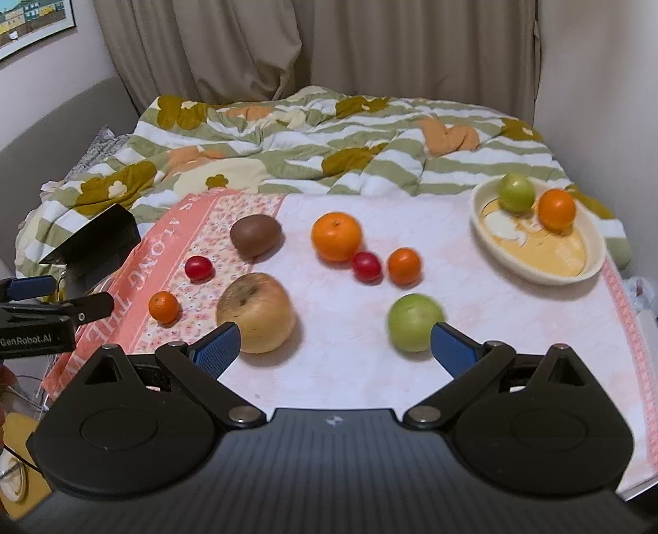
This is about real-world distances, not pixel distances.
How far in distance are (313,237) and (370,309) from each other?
3.94 inches

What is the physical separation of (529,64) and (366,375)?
1456 mm

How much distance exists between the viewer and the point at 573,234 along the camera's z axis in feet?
1.080

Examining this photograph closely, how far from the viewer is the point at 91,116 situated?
41.02 inches

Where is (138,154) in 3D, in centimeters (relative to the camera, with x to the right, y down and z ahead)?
(-75.0, -38.2, 97.2)

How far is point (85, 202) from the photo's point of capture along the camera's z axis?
0.771m

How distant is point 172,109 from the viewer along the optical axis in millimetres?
1011

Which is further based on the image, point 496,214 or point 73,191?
point 73,191

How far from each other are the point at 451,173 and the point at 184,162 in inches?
32.82

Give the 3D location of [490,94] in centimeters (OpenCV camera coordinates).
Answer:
(79.0, -79.3, 124.4)

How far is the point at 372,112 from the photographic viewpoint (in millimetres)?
1120

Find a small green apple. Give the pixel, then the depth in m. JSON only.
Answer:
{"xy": [516, 192], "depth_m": 0.348}

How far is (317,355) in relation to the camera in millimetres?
270

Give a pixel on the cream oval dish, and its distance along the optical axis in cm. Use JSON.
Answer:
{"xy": [535, 269], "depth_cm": 26.7}

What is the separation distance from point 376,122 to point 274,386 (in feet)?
3.246

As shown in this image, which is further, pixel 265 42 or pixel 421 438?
pixel 265 42

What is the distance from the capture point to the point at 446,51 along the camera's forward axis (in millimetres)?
1122

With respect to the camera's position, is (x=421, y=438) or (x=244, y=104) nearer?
(x=421, y=438)

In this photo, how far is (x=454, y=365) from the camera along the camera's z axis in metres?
0.108

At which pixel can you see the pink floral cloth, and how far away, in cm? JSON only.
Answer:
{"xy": [350, 362], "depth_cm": 26.3}
